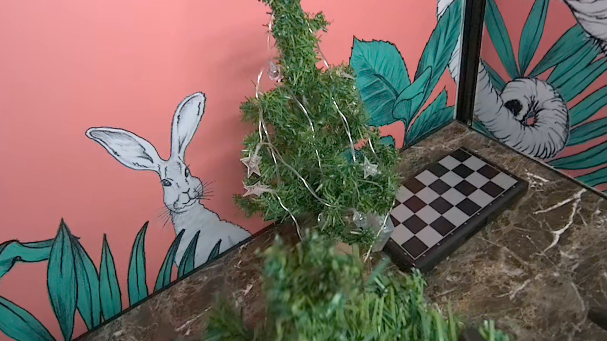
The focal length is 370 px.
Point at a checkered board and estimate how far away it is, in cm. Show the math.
Position in the image: (461, 190)
Edge pixels: (419, 172), (470, 235)
Apparent size = sqrt((470 - 419)^2 + (235 - 172)^2) = 81 px
Actual size: about 14.8 cm
Depth = focal length * actual size / apparent size = 370 * 14.8 / 81 = 67.6 cm
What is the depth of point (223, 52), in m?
0.567
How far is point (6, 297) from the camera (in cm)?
52.2
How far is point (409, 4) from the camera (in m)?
0.723
